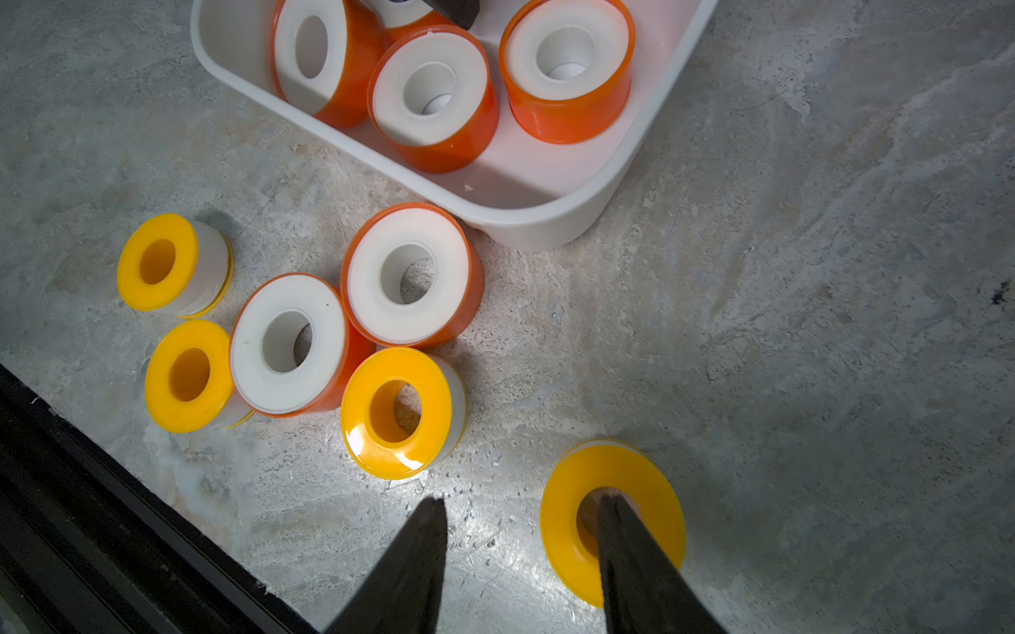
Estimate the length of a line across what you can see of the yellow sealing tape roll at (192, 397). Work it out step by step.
True size ~ 5.8 cm
Edges: (175, 328), (205, 426)
Apparent size = sqrt((205 - 175)**2 + (426 - 328)**2) = 102 px
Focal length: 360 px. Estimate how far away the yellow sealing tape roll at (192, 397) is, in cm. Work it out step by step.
Depth = focal length * true size / apparent size = 360 * 5.8 / 102 = 20.5 cm
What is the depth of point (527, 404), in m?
0.181
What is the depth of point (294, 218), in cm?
23.0
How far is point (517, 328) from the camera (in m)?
0.190
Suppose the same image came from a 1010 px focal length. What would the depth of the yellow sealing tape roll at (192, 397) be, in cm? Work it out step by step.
Depth = focal length * true size / apparent size = 1010 * 5.8 / 102 = 57.4 cm
